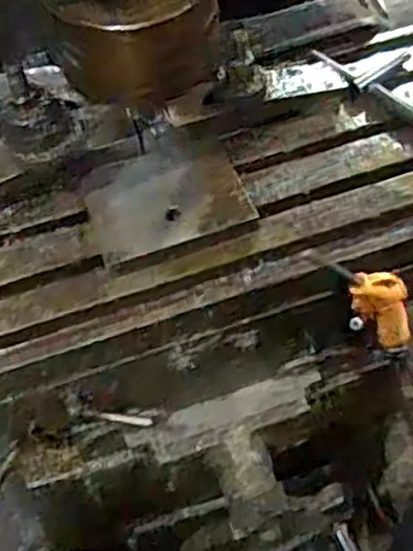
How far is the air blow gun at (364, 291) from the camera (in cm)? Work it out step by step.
Edges: (307, 251), (406, 348)
True span ≈ 11.3 cm
Span in pixels = √((406 - 307)² + (348 - 251)²) = 139 px
Focal length ≈ 720 px
Distance from the camera = focal length · true span / span in pixels = 720 · 11.3 / 139 = 58.5 cm
